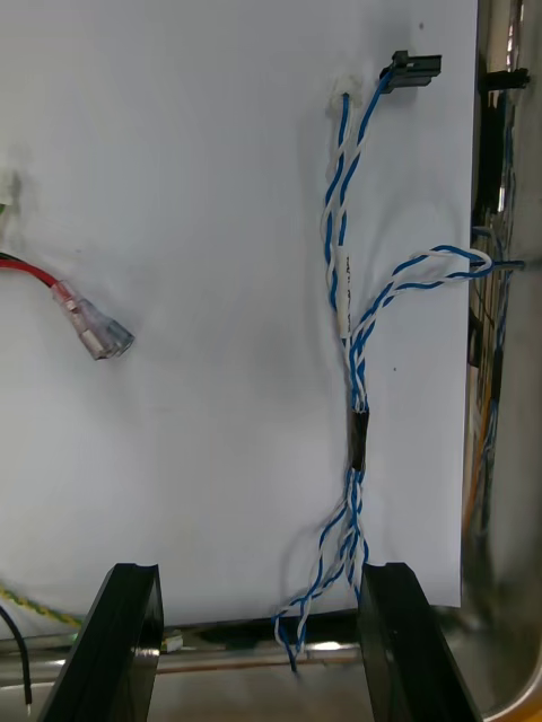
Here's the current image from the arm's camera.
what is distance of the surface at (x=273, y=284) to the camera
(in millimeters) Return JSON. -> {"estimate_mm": 116}
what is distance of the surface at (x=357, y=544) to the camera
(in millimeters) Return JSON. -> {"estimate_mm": 148}
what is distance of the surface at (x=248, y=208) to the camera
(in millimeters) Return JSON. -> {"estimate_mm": 109}
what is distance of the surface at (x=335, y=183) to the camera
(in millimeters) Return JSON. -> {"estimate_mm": 106}
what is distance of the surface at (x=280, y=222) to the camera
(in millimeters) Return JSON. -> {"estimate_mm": 110}
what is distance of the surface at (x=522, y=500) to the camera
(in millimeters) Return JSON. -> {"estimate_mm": 120}
